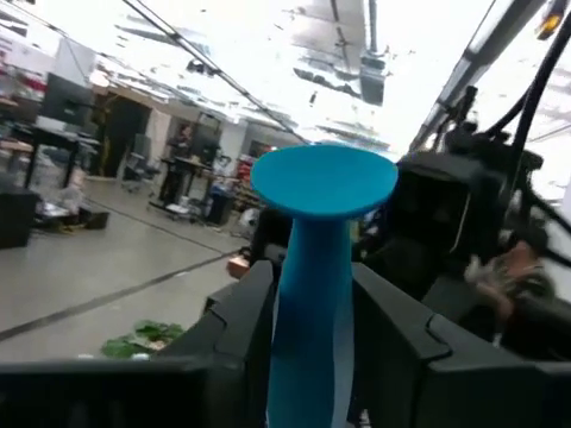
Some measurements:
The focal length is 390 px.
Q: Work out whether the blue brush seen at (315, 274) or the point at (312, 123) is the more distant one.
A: Probably the point at (312, 123).
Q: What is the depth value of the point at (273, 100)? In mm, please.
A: About 5510 mm from the camera.
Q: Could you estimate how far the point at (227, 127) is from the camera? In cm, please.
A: The point at (227, 127) sits about 574.9 cm away.
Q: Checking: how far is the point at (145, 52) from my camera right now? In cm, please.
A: It's roughly 540.4 cm from the lens.
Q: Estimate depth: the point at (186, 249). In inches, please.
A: Close to 186.0 in.
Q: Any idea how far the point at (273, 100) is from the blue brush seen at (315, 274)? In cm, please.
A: ~567.1 cm
